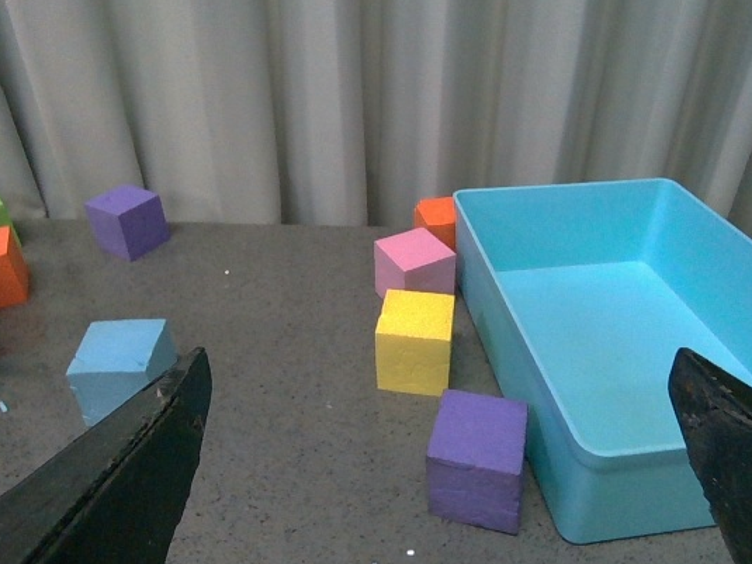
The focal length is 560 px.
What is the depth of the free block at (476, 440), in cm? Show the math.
Real size ≈ 8.2 cm
Endpoints: (470, 524), (480, 395)
Apparent size = √((480 − 470)² + (524 − 395)²) = 129 px
Distance from the camera = focal length × real size / apparent size = 560 × 8.2 / 129 = 35.6 cm
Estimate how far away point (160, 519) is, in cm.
8.2
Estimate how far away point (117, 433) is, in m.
0.07
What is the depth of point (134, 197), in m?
0.66
